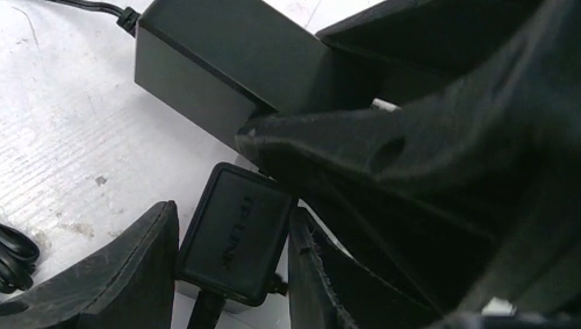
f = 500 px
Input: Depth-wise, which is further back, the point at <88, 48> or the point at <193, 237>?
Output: It's the point at <88, 48>.
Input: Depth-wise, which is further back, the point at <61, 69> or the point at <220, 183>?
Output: It's the point at <61, 69>.
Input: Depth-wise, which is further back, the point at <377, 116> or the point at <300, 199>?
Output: It's the point at <300, 199>.
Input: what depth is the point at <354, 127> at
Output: 0.103 m.
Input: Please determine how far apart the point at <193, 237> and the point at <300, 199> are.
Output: Straight line: 0.033 m.
